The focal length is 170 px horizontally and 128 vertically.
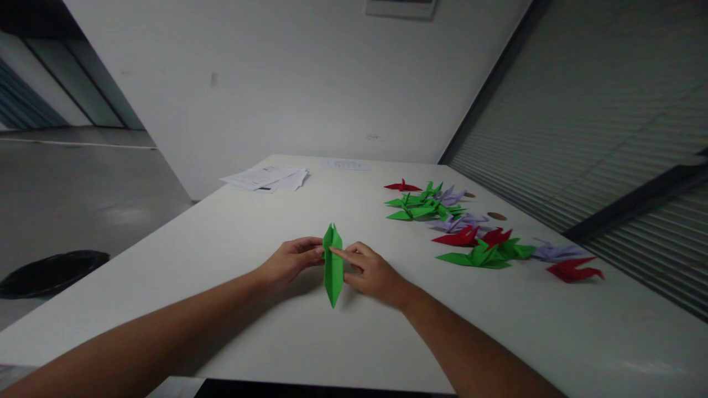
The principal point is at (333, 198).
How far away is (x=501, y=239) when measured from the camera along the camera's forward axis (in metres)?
0.451

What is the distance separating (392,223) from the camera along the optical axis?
539 mm

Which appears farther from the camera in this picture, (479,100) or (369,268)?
(479,100)

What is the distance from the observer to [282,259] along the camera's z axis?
0.296 m

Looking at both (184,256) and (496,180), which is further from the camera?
(496,180)

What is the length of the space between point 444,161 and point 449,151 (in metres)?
0.082

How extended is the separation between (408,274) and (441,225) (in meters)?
0.237

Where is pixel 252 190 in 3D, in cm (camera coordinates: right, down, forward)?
(-30.8, -4.2, 66.7)

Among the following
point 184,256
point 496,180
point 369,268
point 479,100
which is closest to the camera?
point 369,268

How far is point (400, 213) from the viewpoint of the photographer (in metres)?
0.574

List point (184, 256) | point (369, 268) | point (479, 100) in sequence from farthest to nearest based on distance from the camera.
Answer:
point (479, 100) → point (184, 256) → point (369, 268)

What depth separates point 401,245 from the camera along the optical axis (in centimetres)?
46.6

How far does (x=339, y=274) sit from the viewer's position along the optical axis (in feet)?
1.015

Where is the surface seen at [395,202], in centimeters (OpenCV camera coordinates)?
(22.4, 1.7, 62.9)

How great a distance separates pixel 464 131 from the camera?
3.332 feet

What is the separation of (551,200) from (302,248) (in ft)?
2.941

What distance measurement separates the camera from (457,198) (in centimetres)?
67.3

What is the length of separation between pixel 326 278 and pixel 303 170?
66.4 centimetres

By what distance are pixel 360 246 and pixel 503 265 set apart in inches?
14.88

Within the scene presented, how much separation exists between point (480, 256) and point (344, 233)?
1.072 feet

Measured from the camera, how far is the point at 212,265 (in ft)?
1.676

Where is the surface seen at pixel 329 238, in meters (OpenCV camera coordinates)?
(-0.008, 0.106, 0.357)

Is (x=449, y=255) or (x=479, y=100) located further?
(x=479, y=100)
